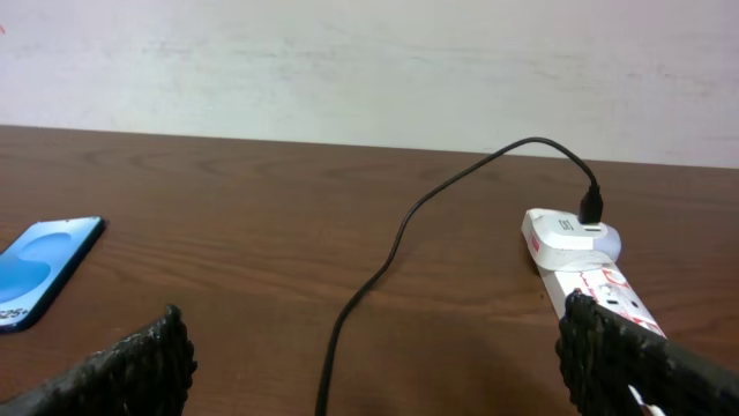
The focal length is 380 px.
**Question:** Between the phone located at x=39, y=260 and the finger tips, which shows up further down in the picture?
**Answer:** the finger tips

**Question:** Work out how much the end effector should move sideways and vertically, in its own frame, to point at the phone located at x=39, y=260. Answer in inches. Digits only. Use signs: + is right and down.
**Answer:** (-13, 5)

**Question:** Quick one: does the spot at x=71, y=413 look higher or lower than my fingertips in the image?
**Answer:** lower

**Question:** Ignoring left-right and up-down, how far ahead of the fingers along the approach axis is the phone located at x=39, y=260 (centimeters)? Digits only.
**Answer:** 23

